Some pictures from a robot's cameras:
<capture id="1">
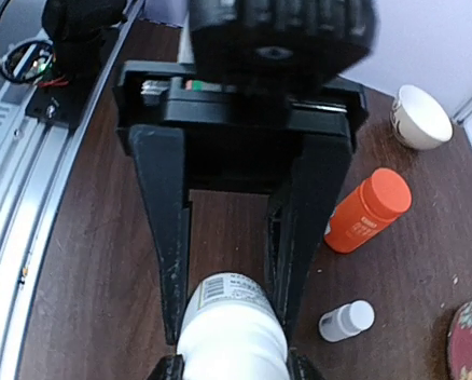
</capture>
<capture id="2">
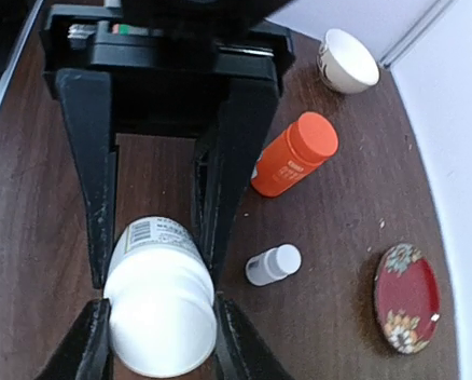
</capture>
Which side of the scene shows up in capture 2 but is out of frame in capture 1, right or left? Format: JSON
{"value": "right"}

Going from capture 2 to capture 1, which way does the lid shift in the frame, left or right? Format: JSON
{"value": "right"}

